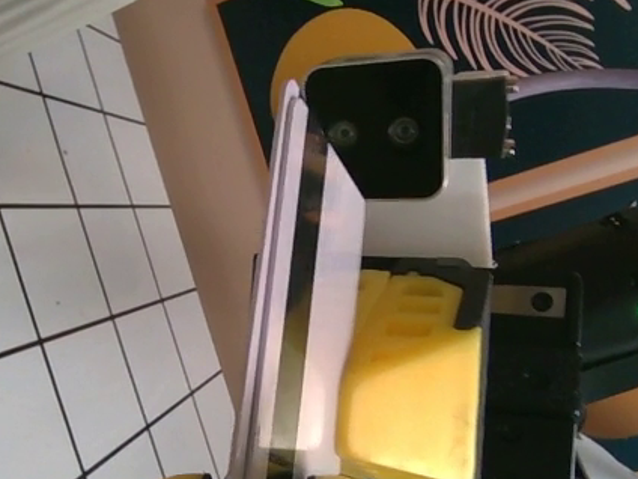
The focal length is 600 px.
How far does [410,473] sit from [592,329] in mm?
154

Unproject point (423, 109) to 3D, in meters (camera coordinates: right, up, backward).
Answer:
(0.030, 0.038, -0.181)

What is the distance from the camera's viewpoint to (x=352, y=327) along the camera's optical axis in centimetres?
12.3

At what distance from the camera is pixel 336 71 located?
18.2 cm

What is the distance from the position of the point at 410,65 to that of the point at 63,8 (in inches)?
10.56

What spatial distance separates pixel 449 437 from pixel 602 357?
0.158m

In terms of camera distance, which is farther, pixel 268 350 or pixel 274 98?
pixel 274 98

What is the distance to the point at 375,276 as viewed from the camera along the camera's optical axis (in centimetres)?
16.6

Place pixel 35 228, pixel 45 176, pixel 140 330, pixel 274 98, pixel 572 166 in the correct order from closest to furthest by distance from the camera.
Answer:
pixel 35 228 → pixel 45 176 → pixel 140 330 → pixel 572 166 → pixel 274 98

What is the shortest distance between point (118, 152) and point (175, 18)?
0.767ft

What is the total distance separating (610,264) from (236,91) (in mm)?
565

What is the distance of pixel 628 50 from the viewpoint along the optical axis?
0.661 meters

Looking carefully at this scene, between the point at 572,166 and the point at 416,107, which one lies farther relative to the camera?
the point at 572,166

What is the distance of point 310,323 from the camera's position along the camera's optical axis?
0.094 m

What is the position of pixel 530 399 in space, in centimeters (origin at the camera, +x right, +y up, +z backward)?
(6.1, -4.7, -17.7)

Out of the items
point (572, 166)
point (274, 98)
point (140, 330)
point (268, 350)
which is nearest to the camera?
point (268, 350)

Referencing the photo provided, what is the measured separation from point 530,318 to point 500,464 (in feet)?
0.146

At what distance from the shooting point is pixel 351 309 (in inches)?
4.77

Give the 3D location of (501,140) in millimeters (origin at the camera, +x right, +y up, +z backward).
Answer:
(53, 29, -184)

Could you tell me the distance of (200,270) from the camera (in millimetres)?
713

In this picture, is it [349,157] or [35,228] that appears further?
[35,228]

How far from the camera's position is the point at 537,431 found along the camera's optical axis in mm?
174

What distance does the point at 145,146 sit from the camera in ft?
2.193
